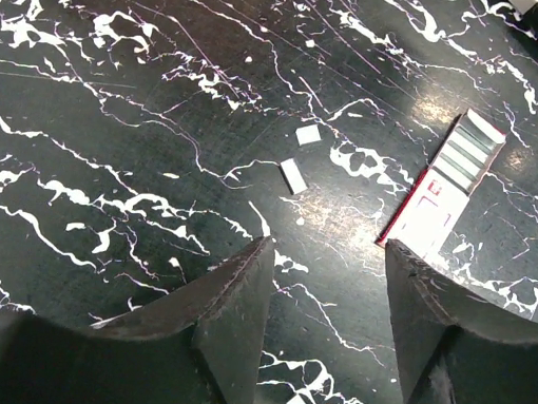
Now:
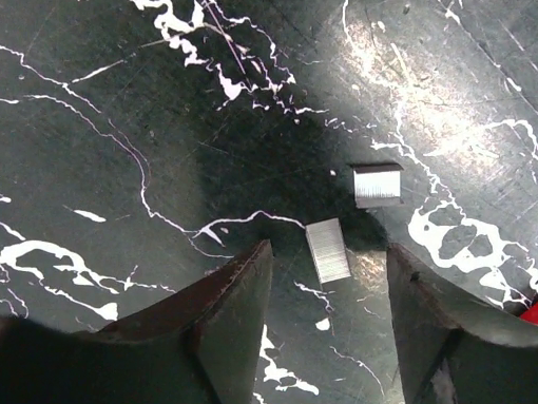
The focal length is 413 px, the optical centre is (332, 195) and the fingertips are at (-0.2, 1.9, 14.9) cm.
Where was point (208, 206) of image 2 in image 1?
[229, 161]
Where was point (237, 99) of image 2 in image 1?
[237, 109]
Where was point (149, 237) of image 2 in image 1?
[201, 183]
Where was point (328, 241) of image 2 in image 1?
[292, 172]
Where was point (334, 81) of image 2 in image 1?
[279, 95]
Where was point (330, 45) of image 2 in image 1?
[272, 81]
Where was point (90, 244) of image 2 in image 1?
[171, 191]
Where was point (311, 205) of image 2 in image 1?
[279, 153]
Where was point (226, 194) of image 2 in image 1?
[237, 154]
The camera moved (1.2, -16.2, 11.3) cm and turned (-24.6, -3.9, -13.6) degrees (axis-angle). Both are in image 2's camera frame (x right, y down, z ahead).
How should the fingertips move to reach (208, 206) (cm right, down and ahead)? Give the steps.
In image 1: (229, 161)
Lens distortion: small
Without the rotation = (229, 161) rotated by (24.6, 3.9, 13.6) degrees = (281, -58)
Parallax in y = -58 - 206 = -264 px
Pixels from centre = -58 - 195 = -253 px
Depth = (focal length × move down - pixels from centre × move ahead) / parallax = (413 × (-16.2) - (-253) × 11.3) / (-264) = (-6690.6 - (-2858.9)) / (-264) = -3831.7 / (-264) = 14.5 cm
Right of the camera = (x - centre x) × depth / focal length = (208 - 332) × 14.5 / 413 = -4.4 cm
Down from the camera = (y - centre y) × depth / focal length = (206 - 195) × 14.5 / 413 = 0.4 cm
Offset = (right, down, depth) - fingertips = (-4.4, 0.4, 14.5) - (-0.2, 1.9, 14.9) = (-4.2, -1.5, -0.4) cm
If I closed now, would that point be between the fingertips? maybe
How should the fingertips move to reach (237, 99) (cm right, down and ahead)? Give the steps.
In image 1: (237, 109)
Lens distortion: small
Without the rotation = (237, 109) rotated by (24.6, 3.9, 13.6) degrees = (300, -128)
Parallax in y = -128 - 99 = -227 px
Pixels from centre = -128 - 195 = -323 px
Depth = (focal length × move down - pixels from centre × move ahead) / parallax = (413 × (-16.2) - (-323) × 11.3) / (-227) = (-6690.6 - (-3649.9)) / (-227) = -3040.7 / (-227) = 13.4 cm
Right of the camera = (x - centre x) × depth / focal length = (237 - 332) × 13.4 / 413 = -3.1 cm
Down from the camera = (y - centre y) × depth / focal length = (99 - 195) × 13.4 / 413 = -3.1 cm
Offset = (right, down, depth) - fingertips = (-3.1, -3.1, 13.4) - (-0.2, 1.9, 14.9) = (-2.9, -5.0, -1.5) cm
If I closed now, would that point be between the fingertips? no
